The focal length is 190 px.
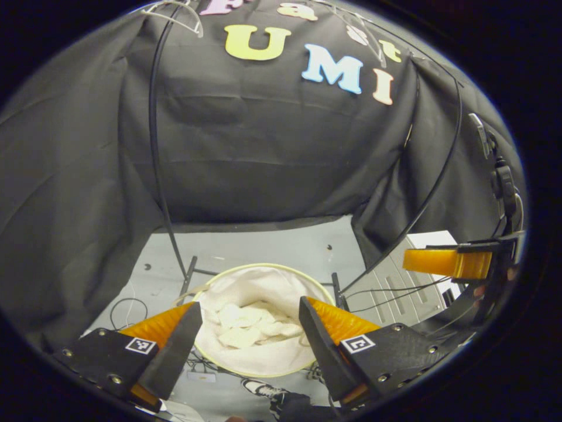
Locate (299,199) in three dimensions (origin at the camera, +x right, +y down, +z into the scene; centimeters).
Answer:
(13.0, -8.9, 129.5)

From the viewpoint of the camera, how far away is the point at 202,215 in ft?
4.024

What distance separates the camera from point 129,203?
0.859 metres

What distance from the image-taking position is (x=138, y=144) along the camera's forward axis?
721 mm

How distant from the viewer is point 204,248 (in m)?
1.181

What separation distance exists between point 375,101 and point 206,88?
36.48 inches

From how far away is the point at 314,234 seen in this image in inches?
55.17

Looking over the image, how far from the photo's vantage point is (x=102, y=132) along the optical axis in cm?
50.8

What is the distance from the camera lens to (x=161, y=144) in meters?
0.774

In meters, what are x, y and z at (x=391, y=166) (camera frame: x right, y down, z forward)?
(0.856, -0.377, 1.206)

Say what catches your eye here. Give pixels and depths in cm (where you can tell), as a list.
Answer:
- grey floor [271,246]: 127.5 cm
- shoe [257,387]
- clear hanger [178,16]
- laundry hamper [225,275]
- thin black rack [153,146]

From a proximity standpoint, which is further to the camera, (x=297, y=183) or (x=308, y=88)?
(x=297, y=183)

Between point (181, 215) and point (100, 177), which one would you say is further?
point (181, 215)

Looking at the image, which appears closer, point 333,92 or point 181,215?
point 333,92

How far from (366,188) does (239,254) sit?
1092 mm

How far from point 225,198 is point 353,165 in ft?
2.905

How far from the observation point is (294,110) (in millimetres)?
825

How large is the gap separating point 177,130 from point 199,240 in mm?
844
